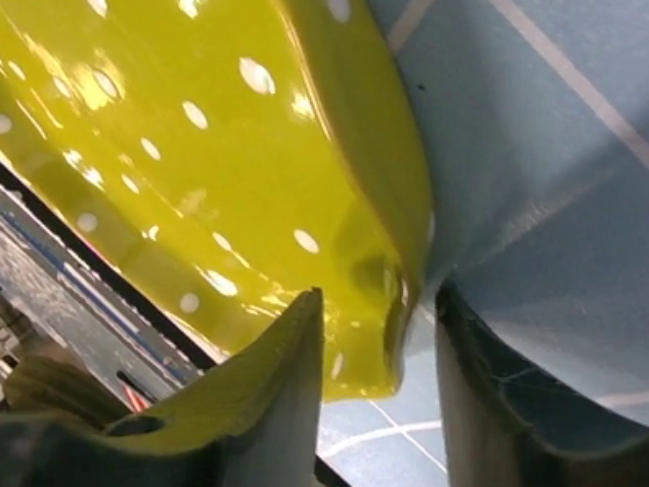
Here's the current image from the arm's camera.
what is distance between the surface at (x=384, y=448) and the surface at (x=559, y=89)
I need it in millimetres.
202 mm
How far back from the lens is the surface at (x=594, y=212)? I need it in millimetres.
98 mm
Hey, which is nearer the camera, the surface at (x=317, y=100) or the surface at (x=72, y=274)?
the surface at (x=317, y=100)
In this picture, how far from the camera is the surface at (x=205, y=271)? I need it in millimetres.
219 mm
